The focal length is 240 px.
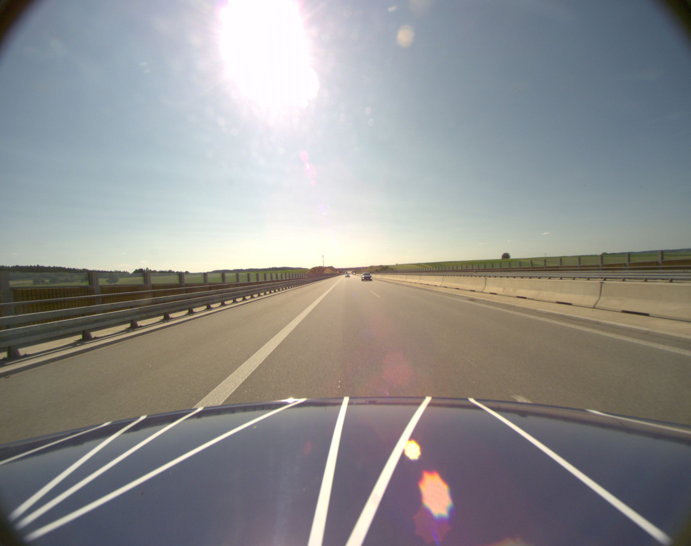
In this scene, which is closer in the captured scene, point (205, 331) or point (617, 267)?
point (205, 331)

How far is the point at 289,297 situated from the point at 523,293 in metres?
13.8

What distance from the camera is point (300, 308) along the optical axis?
11832 millimetres

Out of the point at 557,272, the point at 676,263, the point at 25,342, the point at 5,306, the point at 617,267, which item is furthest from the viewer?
the point at 557,272

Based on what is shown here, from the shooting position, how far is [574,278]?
74.1 feet

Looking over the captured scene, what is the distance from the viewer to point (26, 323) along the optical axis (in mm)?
4937

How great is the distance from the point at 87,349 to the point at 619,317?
13.5 m

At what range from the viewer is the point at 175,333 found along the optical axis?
7469mm

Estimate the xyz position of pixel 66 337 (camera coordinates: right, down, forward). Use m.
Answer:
(-6.23, 1.37, 5.40)

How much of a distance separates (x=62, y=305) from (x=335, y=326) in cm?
737

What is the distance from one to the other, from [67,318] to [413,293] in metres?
16.6

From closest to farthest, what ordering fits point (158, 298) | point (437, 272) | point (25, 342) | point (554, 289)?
point (25, 342)
point (554, 289)
point (158, 298)
point (437, 272)

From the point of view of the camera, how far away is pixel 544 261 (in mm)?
27413

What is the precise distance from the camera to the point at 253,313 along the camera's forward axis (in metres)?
10.8

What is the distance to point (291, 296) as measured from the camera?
18.2 m

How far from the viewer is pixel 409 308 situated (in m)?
10.8

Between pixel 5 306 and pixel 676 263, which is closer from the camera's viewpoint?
pixel 5 306

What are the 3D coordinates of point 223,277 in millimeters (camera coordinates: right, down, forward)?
(-7852, 98, 15420)

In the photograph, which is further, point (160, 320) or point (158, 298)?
point (158, 298)

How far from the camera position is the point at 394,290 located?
68.6ft

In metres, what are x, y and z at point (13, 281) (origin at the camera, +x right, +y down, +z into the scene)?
(-7.94, 0.13, 5.78)

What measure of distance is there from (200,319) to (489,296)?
13187mm

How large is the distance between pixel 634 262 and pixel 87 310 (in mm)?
32262
